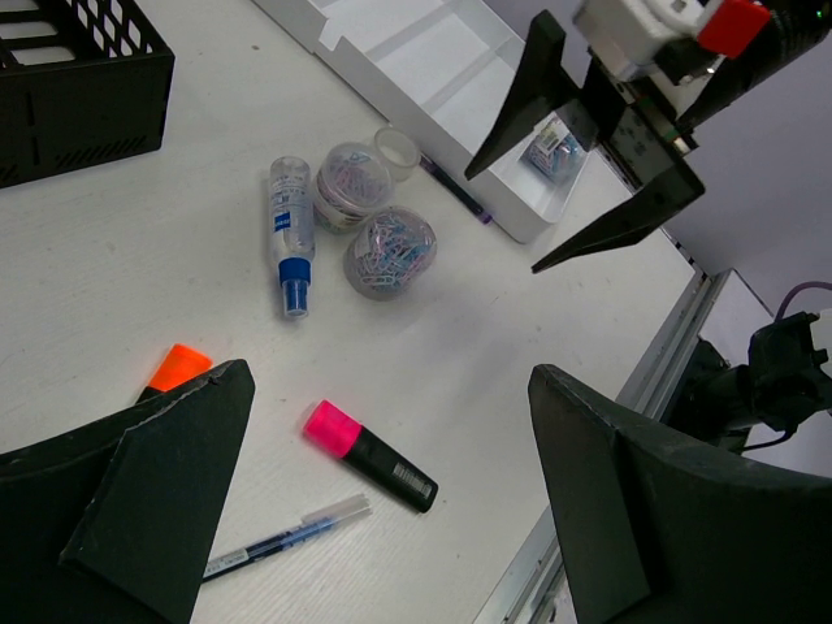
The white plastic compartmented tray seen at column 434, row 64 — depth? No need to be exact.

60 centimetres

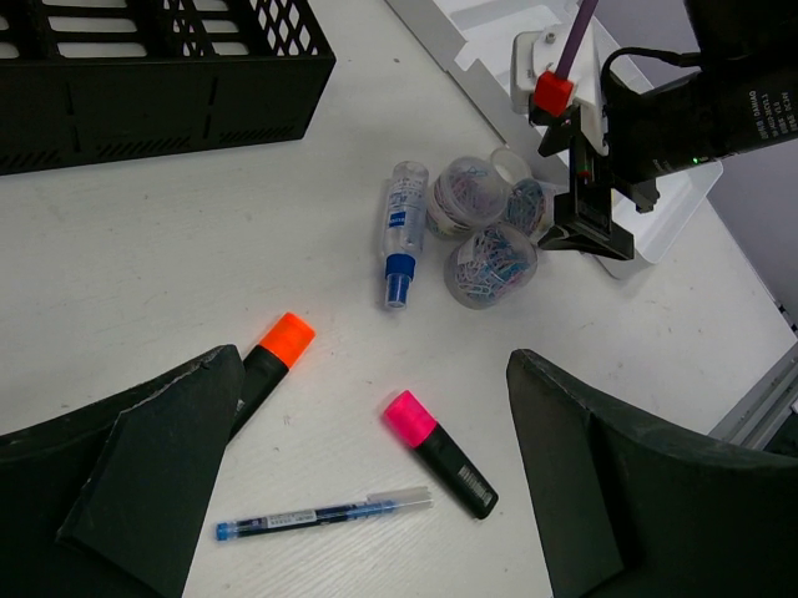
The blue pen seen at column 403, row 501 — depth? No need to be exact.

33 centimetres

